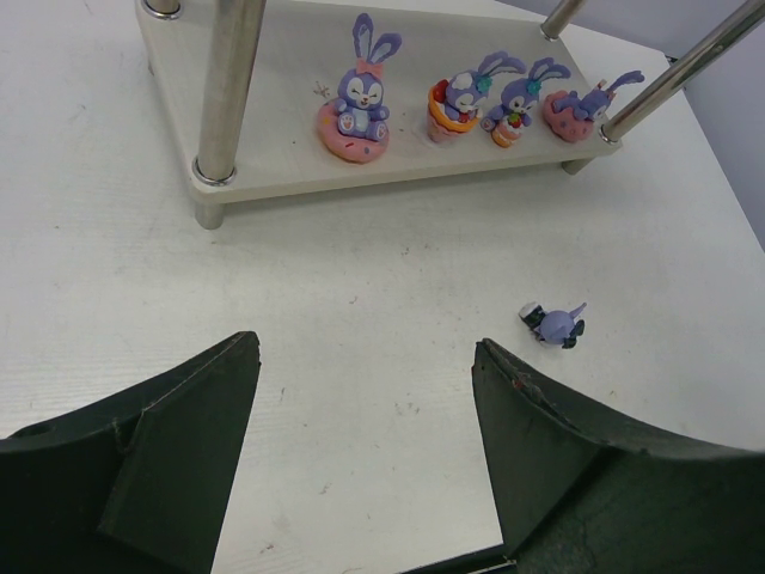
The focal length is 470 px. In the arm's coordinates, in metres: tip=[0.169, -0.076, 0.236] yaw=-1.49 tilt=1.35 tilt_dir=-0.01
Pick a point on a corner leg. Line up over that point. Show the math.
Corner leg: pixel (208, 214)
Where the gripper would land: (255, 440)
Gap right in the picture ≈ -0.060 m
Gap up in the picture ≈ 0.162 m
Picture right, in the arm's axes = (cos(yaw), sin(yaw)) = (cos(-1.49), sin(-1.49)) = (0.081, -0.997)
Picture up, in the arm's axes = (-sin(yaw), cos(yaw)) = (0.997, 0.081)
Move = gap right * picture right + gap up * picture up = -0.060 * (0.081, -0.997) + 0.162 * (0.997, 0.081) = (0.157, 0.073) m
Target = tip + move = (0.169, -0.076) + (0.157, 0.073) = (0.326, -0.003) m
Distance to move = sqrt(0.157^2 + 0.073^2) = 0.173 m
Lined up before the move (within 0.02 m)? 0.173 >= 0.02, so no
